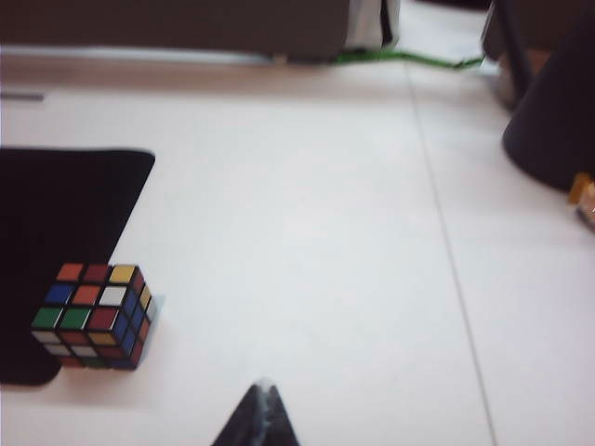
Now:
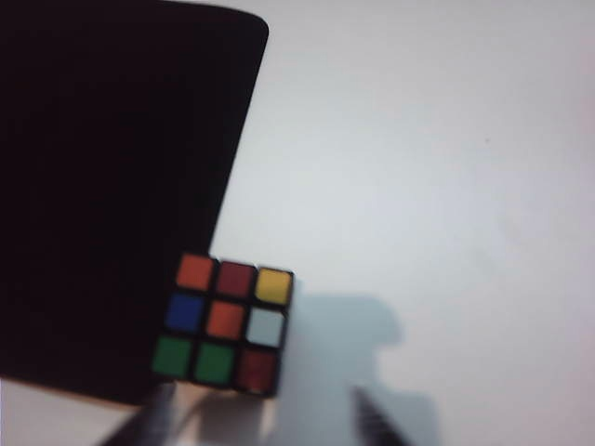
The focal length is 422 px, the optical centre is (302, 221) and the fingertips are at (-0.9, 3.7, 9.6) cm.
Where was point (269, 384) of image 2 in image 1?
[110, 326]
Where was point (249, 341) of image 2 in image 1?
[100, 304]
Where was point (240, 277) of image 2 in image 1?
[100, 271]
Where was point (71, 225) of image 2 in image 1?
out of view
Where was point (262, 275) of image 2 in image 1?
[115, 269]
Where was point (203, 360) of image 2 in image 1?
[67, 316]
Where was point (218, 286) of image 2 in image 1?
[85, 277]
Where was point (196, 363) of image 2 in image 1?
[62, 319]
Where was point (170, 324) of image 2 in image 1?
[48, 300]
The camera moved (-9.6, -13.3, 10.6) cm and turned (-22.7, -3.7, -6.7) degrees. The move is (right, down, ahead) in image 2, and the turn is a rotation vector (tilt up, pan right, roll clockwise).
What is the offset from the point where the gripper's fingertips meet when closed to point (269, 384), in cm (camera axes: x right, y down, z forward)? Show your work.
Match in image 1: (110, 326)
Lens distortion: small
Without the rotation = (110, 326) rotated by (22.7, 3.7, 6.7) degrees = (143, 135)
Shift in y = 135 - 384 = -249 px
Pixels from centre = 135 - 221 = -86 px
Depth = (focal length × move down - pixels from centre × move ahead) / shift = (422 × (-13.3) - (-86) × 10.6) / (-249) = (-5612.6 - (-911.6)) / (-249) = -4701 / (-249) = 18.9 cm
Right of the camera = (x - centre x) × depth / focal length = (269 - 302) × 18.9 / 422 = -1.5 cm
Down from the camera = (y - centre y) × depth / focal length = (384 - 221) × 18.9 / 422 = 7.3 cm
From the fingertips = (right, down, depth) - fingertips = (-1.5, 7.3, 18.9) - (-0.9, 3.7, 9.6) = (-0.6, 3.6, 9.3) cm
Between the fingers? no
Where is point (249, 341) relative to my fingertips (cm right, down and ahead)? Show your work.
Match in image 1: (100, 304)
Lens distortion: small
Without the rotation = (100, 304) rotated by (22.7, 3.7, 6.7) degrees = (132, 112)
Shift in y = 112 - 341 = -229 px
Pixels from centre = 112 - 221 = -109 px
Depth = (focal length × move down - pixels from centre × move ahead) / shift = (422 × (-13.3) - (-109) × 10.6) / (-229) = (-5612.6 - (-1155.4)) / (-229) = -4457.2 / (-229) = 19.5 cm
Right of the camera = (x - centre x) × depth / focal length = (249 - 302) × 19.5 / 422 = -2.4 cm
Down from the camera = (y - centre y) × depth / focal length = (341 - 221) × 19.5 / 422 = 5.5 cm
From the fingertips = (right, down, depth) - fingertips = (-2.4, 5.5, 19.5) - (-0.9, 3.7, 9.6) = (-1.5, 1.8, 9.9) cm
Between the fingers? no
